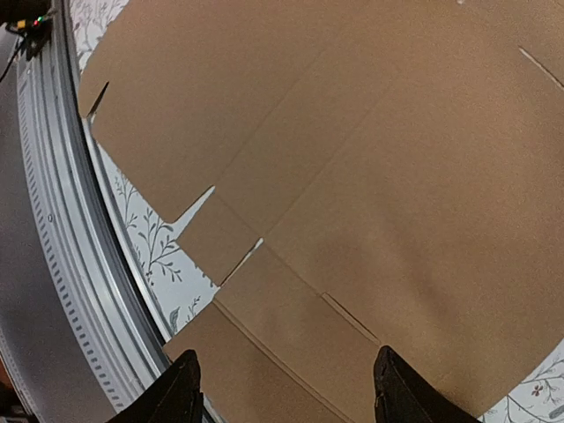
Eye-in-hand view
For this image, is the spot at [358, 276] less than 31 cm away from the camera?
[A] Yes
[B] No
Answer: A
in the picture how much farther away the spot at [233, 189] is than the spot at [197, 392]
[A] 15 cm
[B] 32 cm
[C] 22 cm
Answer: A
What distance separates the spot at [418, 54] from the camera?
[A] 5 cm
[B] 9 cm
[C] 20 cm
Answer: C
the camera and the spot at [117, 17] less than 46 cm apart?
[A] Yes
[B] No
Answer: A
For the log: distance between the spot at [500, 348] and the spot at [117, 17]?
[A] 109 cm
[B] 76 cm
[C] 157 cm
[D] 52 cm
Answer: D
